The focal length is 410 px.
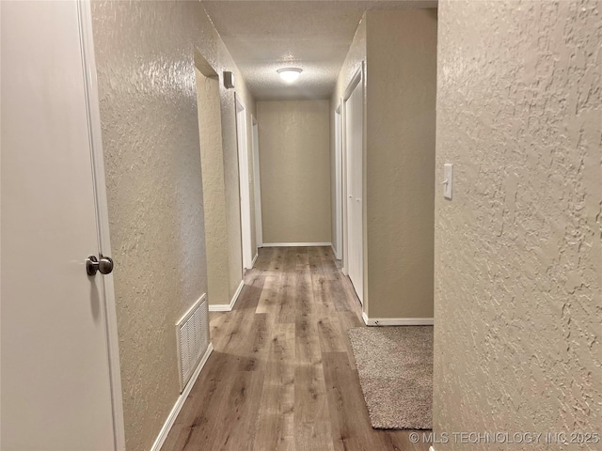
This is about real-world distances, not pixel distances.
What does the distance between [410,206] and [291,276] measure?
201 cm

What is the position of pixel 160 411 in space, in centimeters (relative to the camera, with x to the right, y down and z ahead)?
(-60, 79, 174)

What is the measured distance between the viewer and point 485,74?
1.04m

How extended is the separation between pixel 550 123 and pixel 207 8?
2499 mm

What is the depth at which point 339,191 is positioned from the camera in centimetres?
516

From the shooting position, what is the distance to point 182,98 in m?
2.12

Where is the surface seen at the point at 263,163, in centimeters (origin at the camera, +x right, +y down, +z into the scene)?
(-57, -95, 627)

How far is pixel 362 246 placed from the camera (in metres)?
3.29

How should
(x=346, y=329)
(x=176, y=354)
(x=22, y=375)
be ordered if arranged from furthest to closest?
(x=346, y=329)
(x=176, y=354)
(x=22, y=375)

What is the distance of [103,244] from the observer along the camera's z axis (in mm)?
1238

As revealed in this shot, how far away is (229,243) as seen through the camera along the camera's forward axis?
11.5 feet

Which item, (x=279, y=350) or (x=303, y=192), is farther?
(x=303, y=192)

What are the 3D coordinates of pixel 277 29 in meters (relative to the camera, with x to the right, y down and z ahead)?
(-0.17, -1.48, 3.08)

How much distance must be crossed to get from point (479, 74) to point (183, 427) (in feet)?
6.06

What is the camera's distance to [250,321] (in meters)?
3.19

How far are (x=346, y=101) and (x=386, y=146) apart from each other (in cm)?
146

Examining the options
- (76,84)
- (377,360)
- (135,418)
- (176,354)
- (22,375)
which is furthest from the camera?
(377,360)

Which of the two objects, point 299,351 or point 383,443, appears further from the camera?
point 299,351

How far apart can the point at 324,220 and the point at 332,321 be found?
132 inches

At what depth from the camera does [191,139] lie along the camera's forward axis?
231 centimetres

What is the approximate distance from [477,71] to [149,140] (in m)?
1.23

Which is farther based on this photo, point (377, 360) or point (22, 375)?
point (377, 360)

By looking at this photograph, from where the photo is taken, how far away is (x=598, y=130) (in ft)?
2.08
